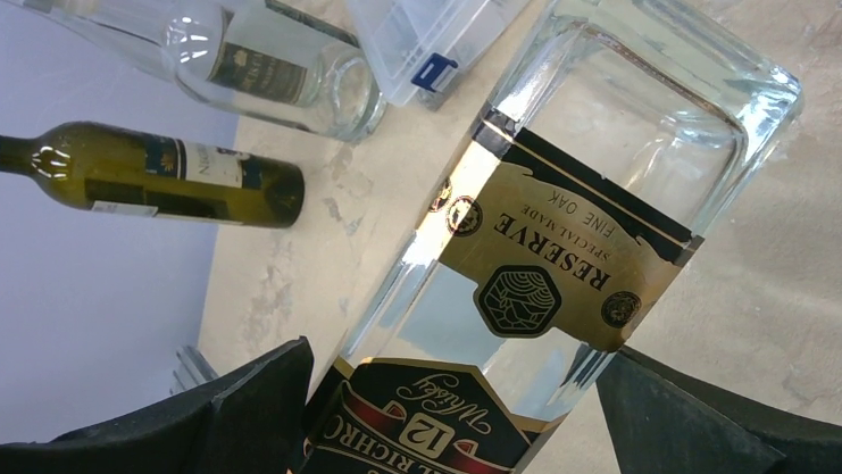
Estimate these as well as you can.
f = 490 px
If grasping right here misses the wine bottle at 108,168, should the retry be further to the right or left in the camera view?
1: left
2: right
1
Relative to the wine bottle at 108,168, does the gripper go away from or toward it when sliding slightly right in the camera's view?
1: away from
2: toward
1
